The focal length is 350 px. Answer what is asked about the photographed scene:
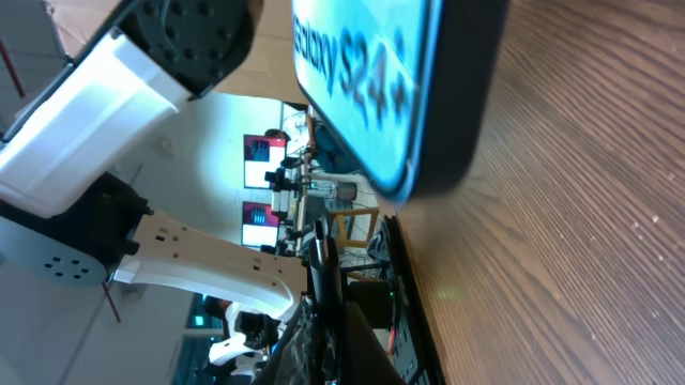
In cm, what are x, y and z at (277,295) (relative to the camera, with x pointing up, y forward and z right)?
(-11.7, 38.5, -6.8)

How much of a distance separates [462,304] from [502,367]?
76 mm

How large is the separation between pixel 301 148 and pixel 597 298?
10.430ft

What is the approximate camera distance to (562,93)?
0.247 m

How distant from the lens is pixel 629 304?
0.622ft

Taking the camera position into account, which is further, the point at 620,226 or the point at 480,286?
the point at 480,286

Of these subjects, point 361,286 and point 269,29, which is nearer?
point 361,286

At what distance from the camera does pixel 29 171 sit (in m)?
0.248

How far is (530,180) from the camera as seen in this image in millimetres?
273

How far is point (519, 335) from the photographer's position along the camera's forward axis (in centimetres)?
27.2

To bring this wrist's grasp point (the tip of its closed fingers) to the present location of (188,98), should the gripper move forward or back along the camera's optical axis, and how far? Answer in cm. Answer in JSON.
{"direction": "forward", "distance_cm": 11.9}

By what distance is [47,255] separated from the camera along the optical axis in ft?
0.939

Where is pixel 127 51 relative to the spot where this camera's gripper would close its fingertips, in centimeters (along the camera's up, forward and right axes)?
(11.3, 9.9, -11.9)

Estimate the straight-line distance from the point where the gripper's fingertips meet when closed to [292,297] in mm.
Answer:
311

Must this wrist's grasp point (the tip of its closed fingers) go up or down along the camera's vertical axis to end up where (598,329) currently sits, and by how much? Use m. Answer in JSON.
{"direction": "down", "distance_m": 0.049}

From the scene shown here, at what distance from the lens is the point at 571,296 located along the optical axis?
0.745 ft

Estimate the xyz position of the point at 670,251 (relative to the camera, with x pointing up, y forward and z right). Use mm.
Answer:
(-31, 172, 166)

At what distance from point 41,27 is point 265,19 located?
3.300 meters

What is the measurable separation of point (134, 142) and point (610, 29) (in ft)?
1.053

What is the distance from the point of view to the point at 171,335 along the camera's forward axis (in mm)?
4298

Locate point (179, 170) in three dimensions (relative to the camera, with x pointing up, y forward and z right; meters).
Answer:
(0.229, 3.927, -1.816)

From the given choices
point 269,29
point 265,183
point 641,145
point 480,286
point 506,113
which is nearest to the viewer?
point 641,145

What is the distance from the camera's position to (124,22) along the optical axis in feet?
0.607

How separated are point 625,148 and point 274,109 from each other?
3.789m

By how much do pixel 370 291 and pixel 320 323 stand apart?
1.311 feet

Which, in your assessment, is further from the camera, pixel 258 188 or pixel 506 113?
pixel 258 188

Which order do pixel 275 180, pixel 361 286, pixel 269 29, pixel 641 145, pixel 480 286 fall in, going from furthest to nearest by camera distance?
1. pixel 275 180
2. pixel 269 29
3. pixel 361 286
4. pixel 480 286
5. pixel 641 145
